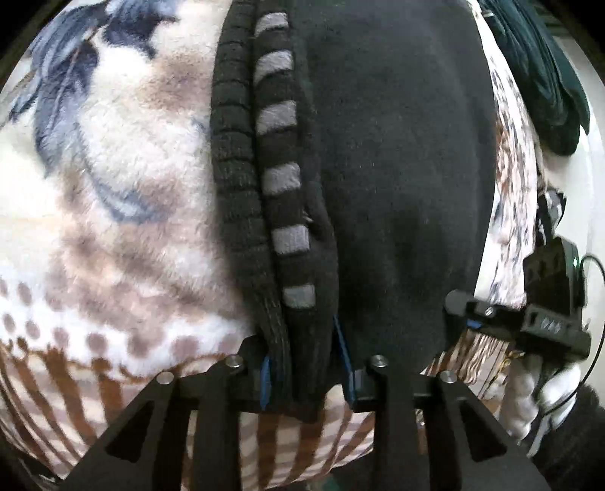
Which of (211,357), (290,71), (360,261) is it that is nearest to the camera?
(290,71)

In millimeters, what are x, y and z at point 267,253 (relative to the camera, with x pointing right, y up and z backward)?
(-13, 1, -81)

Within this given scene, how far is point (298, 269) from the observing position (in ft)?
0.272

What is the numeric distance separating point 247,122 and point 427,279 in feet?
0.429

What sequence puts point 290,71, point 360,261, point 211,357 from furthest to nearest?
1. point 360,261
2. point 211,357
3. point 290,71

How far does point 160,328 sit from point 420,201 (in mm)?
148

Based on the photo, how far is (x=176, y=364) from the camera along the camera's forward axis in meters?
0.080

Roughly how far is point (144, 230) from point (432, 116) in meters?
0.185

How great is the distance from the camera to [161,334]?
78 mm

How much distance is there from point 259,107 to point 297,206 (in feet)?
0.133

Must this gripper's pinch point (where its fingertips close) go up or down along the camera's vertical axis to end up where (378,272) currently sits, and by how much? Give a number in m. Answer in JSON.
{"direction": "up", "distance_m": 0.026}

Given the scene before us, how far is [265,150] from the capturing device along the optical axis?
0.075 meters

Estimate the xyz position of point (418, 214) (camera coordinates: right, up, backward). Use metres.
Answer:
(0.066, 0.024, -0.122)

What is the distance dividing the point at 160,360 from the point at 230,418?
4.6cm

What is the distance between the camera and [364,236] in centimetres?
11.4

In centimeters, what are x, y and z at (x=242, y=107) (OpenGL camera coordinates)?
(-2.2, 5.4, -7.0)

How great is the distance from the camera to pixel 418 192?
122 mm

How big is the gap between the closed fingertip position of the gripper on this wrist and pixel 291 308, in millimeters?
48

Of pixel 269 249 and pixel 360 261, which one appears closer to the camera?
pixel 269 249

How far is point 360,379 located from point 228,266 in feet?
0.213

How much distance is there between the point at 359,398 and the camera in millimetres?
63

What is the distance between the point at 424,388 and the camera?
0.063m

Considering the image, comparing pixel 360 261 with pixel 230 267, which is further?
pixel 360 261

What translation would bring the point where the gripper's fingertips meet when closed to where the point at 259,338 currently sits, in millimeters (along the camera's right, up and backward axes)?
(-19, 0, 37)

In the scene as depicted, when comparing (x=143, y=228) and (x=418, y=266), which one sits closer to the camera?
(x=143, y=228)

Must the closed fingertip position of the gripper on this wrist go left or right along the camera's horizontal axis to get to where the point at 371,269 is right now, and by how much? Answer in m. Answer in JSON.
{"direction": "right", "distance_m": 0.035}

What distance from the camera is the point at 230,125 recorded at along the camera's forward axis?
70 millimetres
